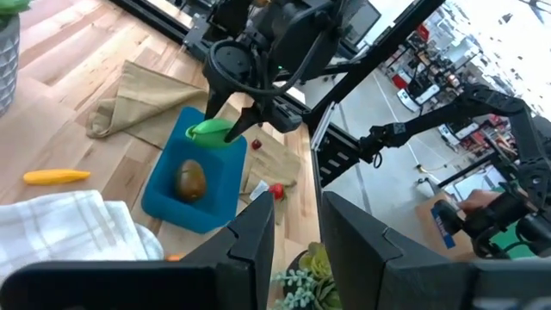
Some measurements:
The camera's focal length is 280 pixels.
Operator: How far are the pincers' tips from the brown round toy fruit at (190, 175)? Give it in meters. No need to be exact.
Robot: About 0.33 m straight-line.
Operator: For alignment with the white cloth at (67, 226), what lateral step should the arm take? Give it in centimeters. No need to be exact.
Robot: Just about 24 cm to the left.
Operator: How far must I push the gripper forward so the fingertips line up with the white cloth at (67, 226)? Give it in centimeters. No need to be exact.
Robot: Roughly 16 cm.
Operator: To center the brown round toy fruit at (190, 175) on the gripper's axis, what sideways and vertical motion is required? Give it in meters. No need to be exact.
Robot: Move the gripper 0.14 m to the left and 0.11 m down.
